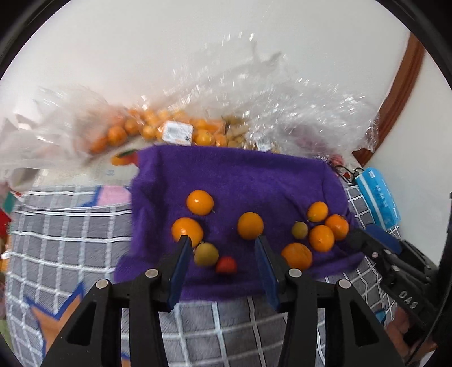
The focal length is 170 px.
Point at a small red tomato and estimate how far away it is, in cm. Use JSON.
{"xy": [226, 264], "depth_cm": 17.7}
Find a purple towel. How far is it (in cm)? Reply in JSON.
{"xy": [239, 174], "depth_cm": 28.5}
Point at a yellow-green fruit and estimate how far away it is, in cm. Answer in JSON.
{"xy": [206, 253], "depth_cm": 17.8}
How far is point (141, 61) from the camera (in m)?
0.236
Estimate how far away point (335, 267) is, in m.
0.185
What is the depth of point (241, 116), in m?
0.307
